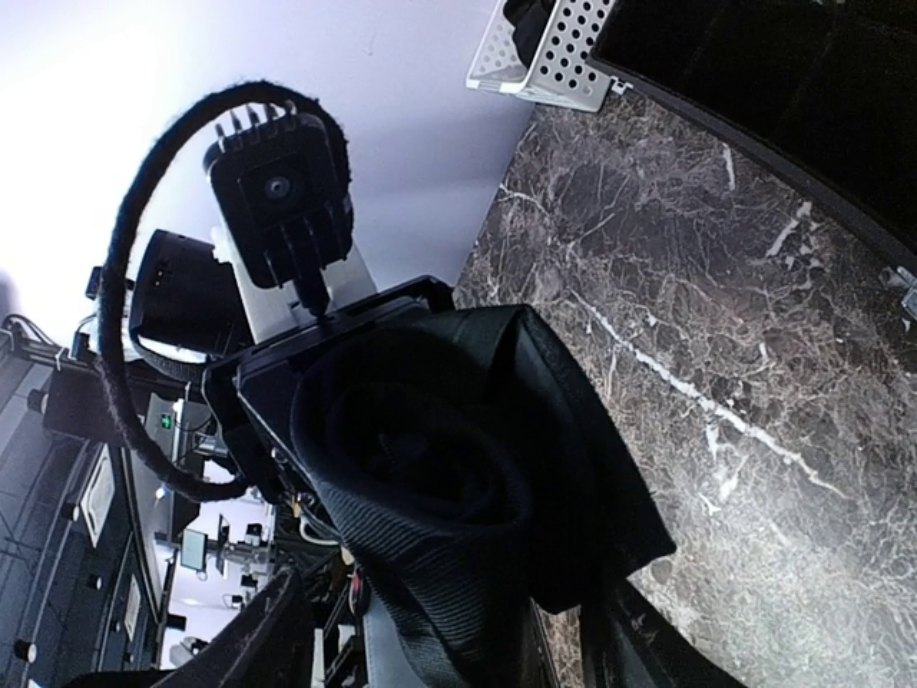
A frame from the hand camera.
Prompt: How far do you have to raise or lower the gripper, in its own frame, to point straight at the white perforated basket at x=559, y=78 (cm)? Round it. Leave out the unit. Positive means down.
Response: -14

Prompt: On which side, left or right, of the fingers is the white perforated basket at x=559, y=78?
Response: right

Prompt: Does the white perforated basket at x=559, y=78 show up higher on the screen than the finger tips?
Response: yes

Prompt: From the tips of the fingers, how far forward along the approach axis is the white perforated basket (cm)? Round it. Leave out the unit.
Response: 39

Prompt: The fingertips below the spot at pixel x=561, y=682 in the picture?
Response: no

